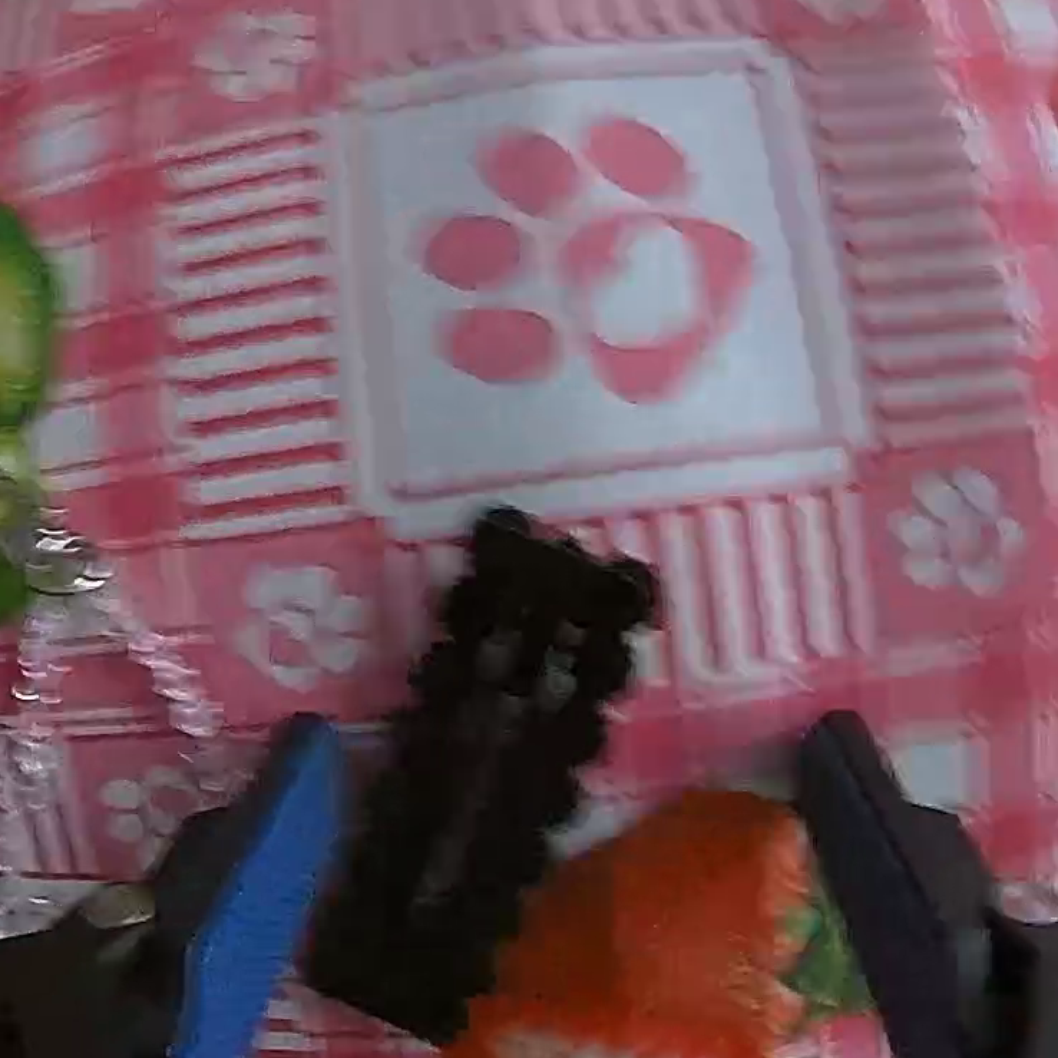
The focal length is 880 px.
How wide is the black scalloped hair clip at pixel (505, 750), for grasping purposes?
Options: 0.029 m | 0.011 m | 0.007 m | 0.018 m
0.029 m
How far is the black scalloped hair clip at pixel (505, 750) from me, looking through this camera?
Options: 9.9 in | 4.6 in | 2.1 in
4.6 in
